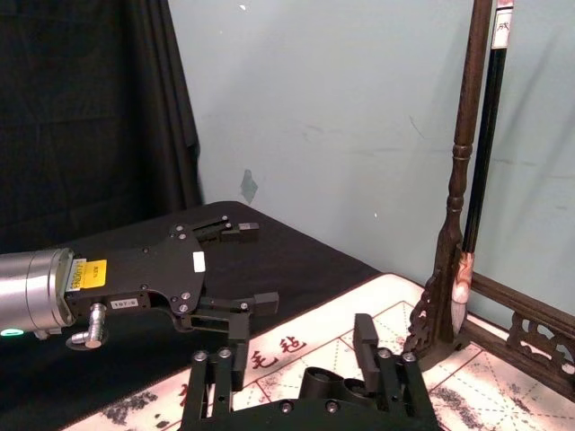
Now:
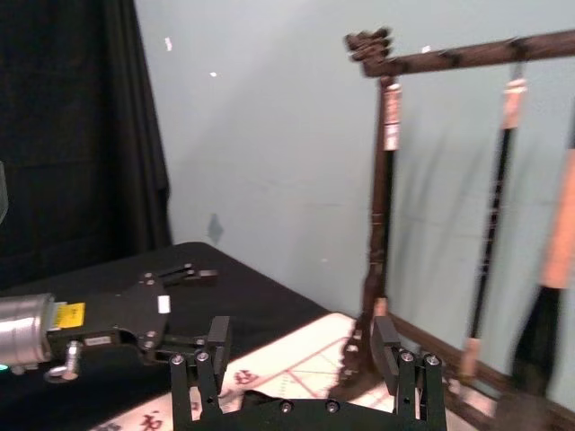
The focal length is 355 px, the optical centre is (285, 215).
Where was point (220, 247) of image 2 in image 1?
[254, 205]
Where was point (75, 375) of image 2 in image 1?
[98, 343]
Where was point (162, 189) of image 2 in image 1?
[191, 146]
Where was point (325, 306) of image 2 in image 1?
[376, 267]
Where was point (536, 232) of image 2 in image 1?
out of view
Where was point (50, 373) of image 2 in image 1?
[72, 339]
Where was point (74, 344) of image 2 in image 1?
[97, 307]
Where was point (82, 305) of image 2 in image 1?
[104, 262]
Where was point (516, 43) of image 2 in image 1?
out of view
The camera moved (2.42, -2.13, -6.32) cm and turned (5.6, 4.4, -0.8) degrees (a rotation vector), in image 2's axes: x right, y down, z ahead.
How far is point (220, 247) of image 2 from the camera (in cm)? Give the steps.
Match in image 1: (254, 205)
Lens distortion: small
Corrected for the turn = (254, 205) rotated by (-5.6, -4.4, 0.8) degrees = (226, 239)
Disparity in y = 239 - 247 = -8 px, too small to triangulate
Depth by eye ≈ 79.6 cm
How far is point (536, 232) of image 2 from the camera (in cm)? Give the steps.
Match in image 1: out of view, so can't triangulate
Depth by eye ≈ 32.7 cm
